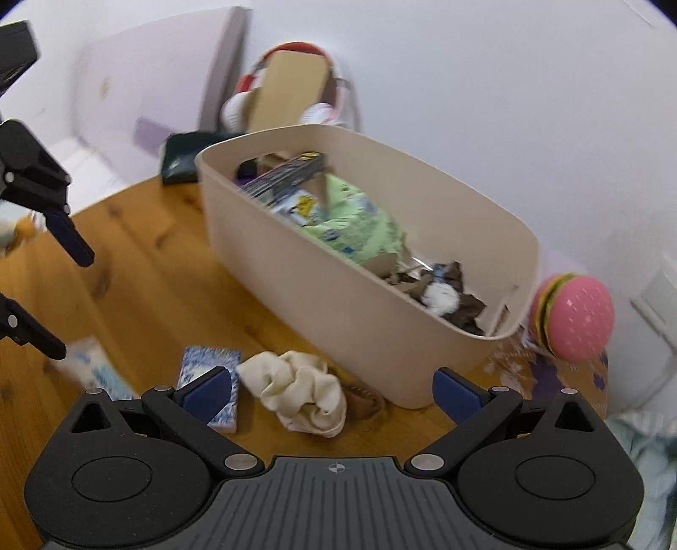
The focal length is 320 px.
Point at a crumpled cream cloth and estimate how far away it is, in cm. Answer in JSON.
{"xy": [301, 394], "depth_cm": 19.9}
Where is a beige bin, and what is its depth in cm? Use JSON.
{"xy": [360, 305], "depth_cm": 19.4}
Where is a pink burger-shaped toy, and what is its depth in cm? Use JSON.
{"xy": [576, 322], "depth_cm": 24.3}
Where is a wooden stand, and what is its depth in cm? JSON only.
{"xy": [292, 93], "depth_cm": 42.3}
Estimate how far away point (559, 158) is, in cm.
29.4
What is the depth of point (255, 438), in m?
0.22
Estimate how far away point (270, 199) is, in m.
0.28
